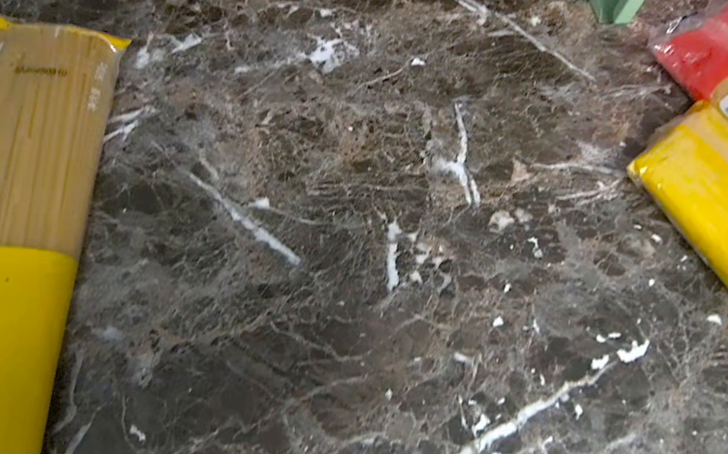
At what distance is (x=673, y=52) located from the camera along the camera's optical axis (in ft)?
1.131

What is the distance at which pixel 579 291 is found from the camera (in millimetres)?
296

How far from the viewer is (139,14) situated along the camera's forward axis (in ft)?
1.188

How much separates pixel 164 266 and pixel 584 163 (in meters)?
0.263

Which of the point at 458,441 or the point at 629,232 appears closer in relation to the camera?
the point at 458,441

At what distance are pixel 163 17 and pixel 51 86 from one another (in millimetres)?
91

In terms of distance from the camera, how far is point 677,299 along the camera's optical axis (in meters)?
0.295

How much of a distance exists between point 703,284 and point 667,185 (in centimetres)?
6.2

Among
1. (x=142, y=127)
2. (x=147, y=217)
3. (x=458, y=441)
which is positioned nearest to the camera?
(x=458, y=441)

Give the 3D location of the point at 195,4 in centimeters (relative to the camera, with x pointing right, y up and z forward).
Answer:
(-11.5, 14.6, 36.7)

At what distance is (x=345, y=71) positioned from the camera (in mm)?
351

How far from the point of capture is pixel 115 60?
33.0 centimetres

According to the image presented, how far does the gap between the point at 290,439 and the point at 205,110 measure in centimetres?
19.3

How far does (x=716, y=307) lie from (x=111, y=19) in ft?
1.395

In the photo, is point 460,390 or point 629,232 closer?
point 460,390

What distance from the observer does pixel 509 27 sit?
0.369 metres

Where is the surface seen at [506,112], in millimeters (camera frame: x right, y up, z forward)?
(99, 74, 342)

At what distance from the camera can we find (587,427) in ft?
0.882

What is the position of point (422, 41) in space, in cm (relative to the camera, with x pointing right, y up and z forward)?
(4.3, 12.5, 36.2)

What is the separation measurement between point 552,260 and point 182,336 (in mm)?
212

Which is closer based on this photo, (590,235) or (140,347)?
(140,347)

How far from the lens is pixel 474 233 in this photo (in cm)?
30.9

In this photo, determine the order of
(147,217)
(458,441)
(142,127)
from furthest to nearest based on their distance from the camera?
(142,127), (147,217), (458,441)
